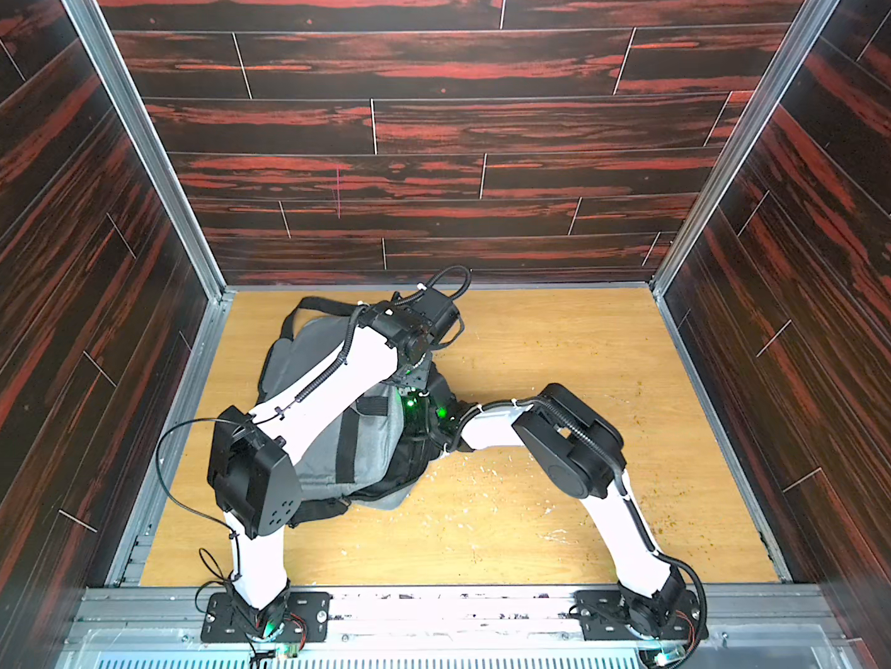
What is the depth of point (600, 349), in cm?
110.0
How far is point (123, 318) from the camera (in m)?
0.873
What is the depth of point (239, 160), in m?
0.964
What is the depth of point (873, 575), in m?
0.683
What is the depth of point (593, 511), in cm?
59.1
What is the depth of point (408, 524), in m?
0.853
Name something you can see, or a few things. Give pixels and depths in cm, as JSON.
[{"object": "aluminium front rail", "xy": [456, 628], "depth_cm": 73.9}]
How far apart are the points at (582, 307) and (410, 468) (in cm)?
62.8
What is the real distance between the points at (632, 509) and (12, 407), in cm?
84.6
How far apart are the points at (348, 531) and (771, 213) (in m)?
0.983
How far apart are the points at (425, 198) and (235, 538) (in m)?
0.760
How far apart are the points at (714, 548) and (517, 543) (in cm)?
34.8
